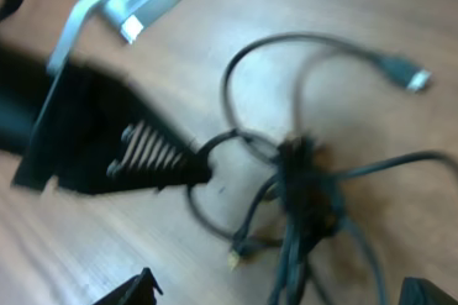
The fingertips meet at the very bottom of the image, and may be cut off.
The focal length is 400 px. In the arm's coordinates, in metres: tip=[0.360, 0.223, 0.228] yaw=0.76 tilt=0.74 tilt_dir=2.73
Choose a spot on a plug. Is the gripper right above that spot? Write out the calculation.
Plug: pixel (411, 77)
Spot straight below the gripper: (385, 265)
Offset right in the picture: about 0.030 m
Offset up in the picture: about 0.151 m
Picture right, in the arm's axes = (cos(yaw), sin(yaw)) = (cos(0.76), sin(0.76)) = (0.725, 0.689)
Picture up, in the arm's axes = (-sin(yaw), cos(yaw)) = (-0.689, 0.725)
Move = offset right * picture right + offset up * picture up = 0.030 * (0.725, 0.689) + 0.151 * (-0.689, 0.725) = (-0.082, 0.130) m
New position = tip + move = (0.360, 0.223) + (-0.082, 0.130) = (0.278, 0.353) m
Distance to move = sqrt((-0.082)^2 + 0.130^2) = 0.154 m
Lined up (within 0.02 m)? 0.154 >= 0.02, so no
